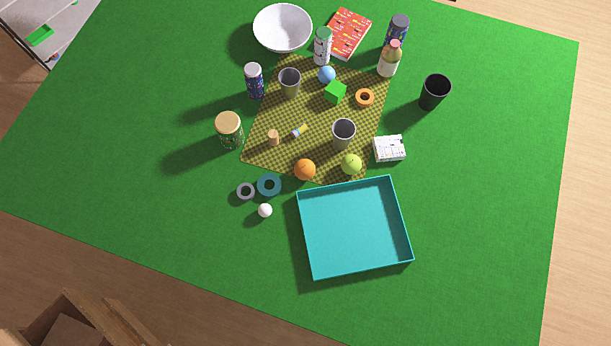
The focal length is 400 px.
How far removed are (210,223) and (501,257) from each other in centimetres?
81.7

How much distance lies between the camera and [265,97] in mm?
1265

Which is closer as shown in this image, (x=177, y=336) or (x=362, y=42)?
(x=362, y=42)

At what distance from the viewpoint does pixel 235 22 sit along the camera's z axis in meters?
1.373

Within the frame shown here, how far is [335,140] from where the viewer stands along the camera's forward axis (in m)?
1.144

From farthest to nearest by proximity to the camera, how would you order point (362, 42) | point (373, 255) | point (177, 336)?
point (177, 336) > point (362, 42) > point (373, 255)

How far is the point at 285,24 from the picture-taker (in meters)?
1.362

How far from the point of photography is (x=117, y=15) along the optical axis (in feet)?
4.514

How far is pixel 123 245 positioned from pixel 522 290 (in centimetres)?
108.9

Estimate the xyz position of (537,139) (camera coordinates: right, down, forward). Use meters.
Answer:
(0.719, -0.104, 1.229)

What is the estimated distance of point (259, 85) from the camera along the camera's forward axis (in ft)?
3.893

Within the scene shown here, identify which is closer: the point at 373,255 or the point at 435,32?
the point at 373,255

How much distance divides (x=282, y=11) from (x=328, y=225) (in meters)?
0.749

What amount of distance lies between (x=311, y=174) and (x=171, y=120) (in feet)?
1.565

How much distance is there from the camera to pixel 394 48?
117.5 centimetres

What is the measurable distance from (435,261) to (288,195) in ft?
1.468

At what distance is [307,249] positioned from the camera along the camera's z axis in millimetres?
1070

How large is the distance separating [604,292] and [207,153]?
2038 mm

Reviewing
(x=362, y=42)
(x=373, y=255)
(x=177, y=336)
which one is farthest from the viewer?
(x=177, y=336)

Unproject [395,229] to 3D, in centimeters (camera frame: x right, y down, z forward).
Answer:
(25.5, 15.9, 111.5)

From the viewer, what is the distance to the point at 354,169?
1.130 meters

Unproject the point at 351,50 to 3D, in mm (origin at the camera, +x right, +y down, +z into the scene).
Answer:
(154, -404, 1312)
